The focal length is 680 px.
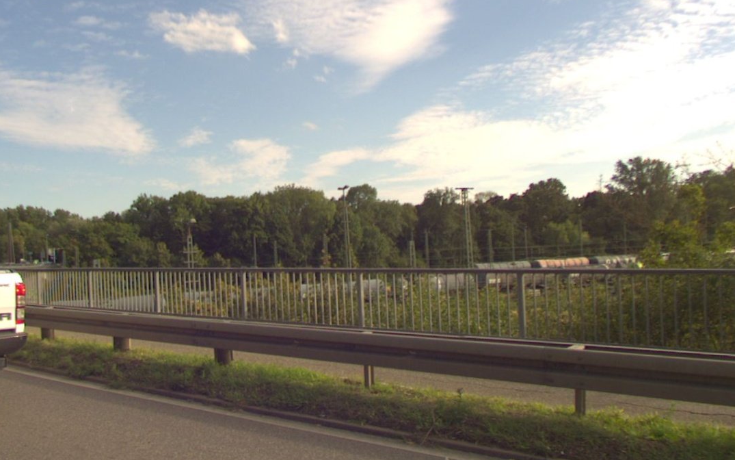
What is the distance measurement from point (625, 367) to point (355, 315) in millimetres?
5286

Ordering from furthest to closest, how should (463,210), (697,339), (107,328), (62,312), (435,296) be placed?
1. (463,210)
2. (435,296)
3. (62,312)
4. (107,328)
5. (697,339)

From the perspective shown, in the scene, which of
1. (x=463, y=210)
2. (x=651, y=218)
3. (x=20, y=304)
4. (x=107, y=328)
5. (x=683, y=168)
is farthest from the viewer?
(x=463, y=210)

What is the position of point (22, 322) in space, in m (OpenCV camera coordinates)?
(-3.59, 0.93, 6.62)

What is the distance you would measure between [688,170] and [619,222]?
1.43 m

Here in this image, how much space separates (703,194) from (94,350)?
10658 mm

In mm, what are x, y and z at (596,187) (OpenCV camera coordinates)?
(4202, -772, 13804)

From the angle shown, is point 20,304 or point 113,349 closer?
point 20,304

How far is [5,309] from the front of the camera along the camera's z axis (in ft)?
21.2

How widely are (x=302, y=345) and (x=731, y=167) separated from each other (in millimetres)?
9555

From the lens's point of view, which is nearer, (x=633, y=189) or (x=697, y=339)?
(x=697, y=339)

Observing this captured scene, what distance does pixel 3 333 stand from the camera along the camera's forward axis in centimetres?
633

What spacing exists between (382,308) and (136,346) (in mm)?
4002

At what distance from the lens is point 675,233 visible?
12.7 meters

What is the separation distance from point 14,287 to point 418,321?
5.98 m

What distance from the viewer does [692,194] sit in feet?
43.5

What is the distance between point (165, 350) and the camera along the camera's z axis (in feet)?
29.7

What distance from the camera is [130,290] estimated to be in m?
13.1

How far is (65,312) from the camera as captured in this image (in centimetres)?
912

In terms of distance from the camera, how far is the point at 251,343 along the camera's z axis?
7.13 metres

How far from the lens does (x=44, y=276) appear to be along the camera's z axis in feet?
49.5

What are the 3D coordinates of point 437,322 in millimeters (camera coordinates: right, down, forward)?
(1019, 1366, 10660)

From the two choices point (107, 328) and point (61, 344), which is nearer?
point (107, 328)
